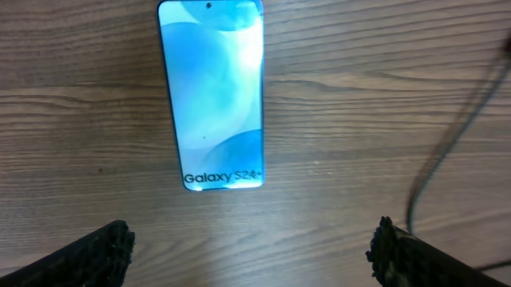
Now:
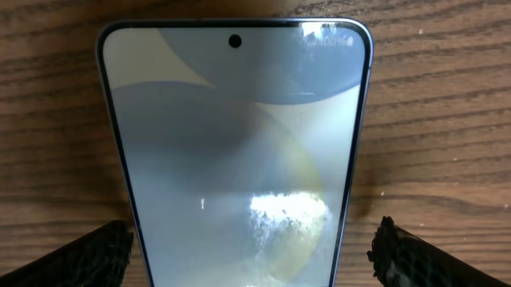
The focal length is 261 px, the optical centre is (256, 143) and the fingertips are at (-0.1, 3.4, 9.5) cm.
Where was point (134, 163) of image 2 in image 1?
[171, 72]
